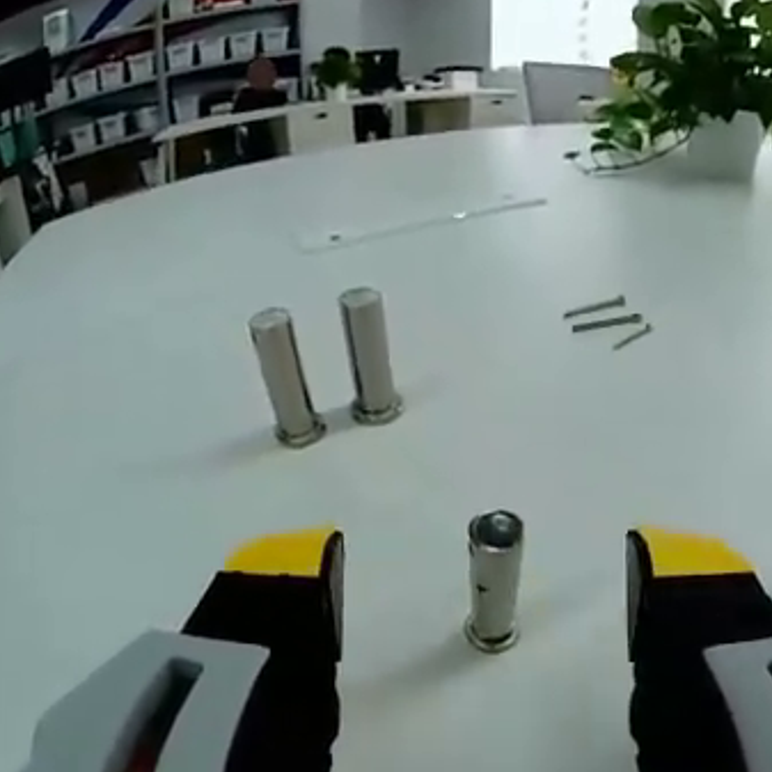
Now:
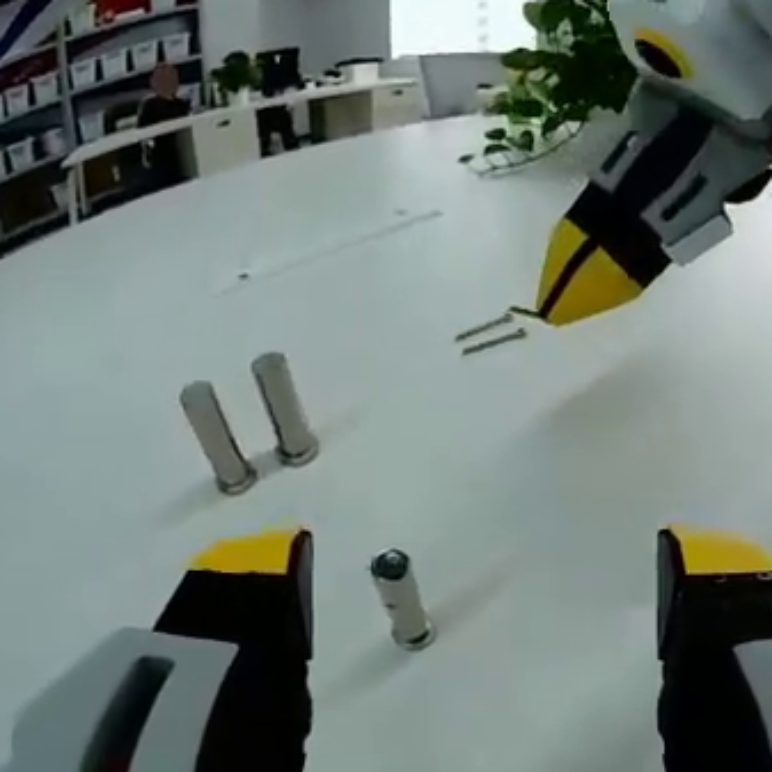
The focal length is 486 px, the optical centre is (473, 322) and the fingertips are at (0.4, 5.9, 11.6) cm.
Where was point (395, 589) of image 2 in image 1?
[496, 563]
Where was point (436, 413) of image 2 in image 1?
[539, 386]
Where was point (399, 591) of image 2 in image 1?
[500, 567]
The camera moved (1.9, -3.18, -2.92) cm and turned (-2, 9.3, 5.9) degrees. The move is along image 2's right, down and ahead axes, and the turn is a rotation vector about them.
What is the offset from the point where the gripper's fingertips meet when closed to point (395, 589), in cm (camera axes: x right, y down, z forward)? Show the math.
Match in image 1: (496, 563)
Lens distortion: too large to triangulate
Depth ≈ 13.9 cm
Right of the camera ≈ -2.6 cm
Down from the camera ≈ 8.7 cm
Offset = (right, down, depth) - fingertips = (-2.6, 8.7, 13.9) - (0.4, 5.9, 11.6) = (-3.0, 2.8, 2.3) cm
Between the fingers? no
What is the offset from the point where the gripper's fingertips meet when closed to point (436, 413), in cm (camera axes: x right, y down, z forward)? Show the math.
Match in image 1: (539, 386)
Lens distortion: small
Corrected for the turn = (539, 386) rotated by (2, -9.3, -5.9) degrees = (465, 365)
Parallax in y = 365 - 413 = -48 px
Pixels from centre = 365 - 322 = 43 px
Depth = (focal length × move down - pixels from centre × move ahead) / parallax = (486 × (-3.18) - 43 × (-2.92)) / (-48) = (-1545.48 - (-125.56)) / (-48) = -1419.92 / (-48) = 29.6 cm
Right of the camera = (x - centre x) × depth / focal length = (436 - 473) × 29.6 / 486 = -2.3 cm
Down from the camera = (y - centre y) × depth / focal length = (413 - 322) × 29.6 / 486 = 5.5 cm
Offset = (right, down, depth) - fingertips = (-2.3, 5.5, 29.6) - (0.4, 5.9, 11.6) = (-2.7, -0.4, 18.0) cm
Between the fingers? no
